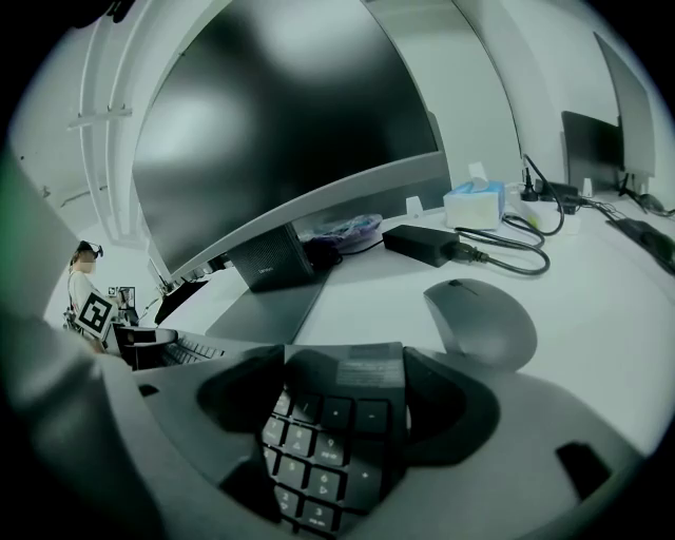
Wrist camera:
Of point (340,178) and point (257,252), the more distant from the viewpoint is point (257,252).
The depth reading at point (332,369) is 90 mm.
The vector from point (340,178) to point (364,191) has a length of 20 mm.
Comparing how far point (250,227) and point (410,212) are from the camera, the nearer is point (250,227).
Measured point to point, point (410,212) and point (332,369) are 420 mm apart.
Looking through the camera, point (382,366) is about 84 mm away.
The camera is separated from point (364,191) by 102 mm.
